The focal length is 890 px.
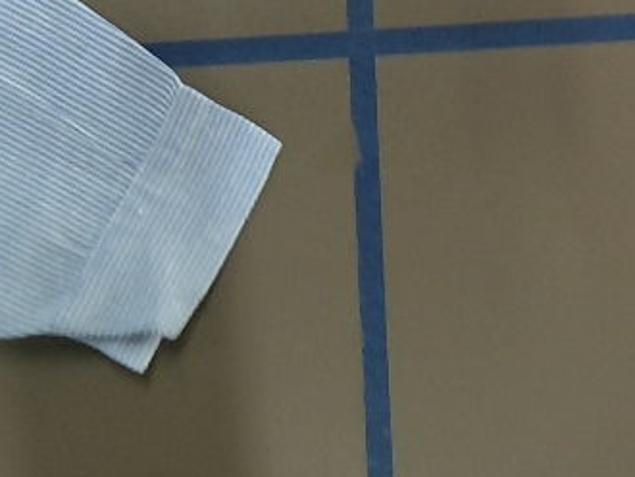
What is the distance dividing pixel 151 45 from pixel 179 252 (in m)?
0.080

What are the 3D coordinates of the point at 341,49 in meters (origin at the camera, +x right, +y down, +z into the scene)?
(0.009, -0.071, 0.337)

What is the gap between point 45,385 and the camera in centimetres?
34.2

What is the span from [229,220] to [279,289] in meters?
0.033

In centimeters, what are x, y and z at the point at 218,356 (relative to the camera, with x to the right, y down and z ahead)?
(-3.8, 4.5, 34.0)

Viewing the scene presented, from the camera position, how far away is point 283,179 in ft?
1.111

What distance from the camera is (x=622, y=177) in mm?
336

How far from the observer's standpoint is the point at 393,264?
33.8 centimetres

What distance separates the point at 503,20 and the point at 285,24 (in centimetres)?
8.1

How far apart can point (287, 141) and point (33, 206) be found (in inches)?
3.91

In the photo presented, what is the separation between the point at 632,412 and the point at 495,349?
0.185ft

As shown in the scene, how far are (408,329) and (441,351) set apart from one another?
15 mm

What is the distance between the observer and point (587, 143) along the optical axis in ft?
1.102

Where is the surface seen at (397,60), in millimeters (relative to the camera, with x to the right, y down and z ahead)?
(30, -67, 337)

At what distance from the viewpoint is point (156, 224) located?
1.096ft

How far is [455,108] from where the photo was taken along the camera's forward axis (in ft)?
1.104

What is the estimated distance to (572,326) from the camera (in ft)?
1.104

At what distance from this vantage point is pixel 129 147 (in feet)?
1.105
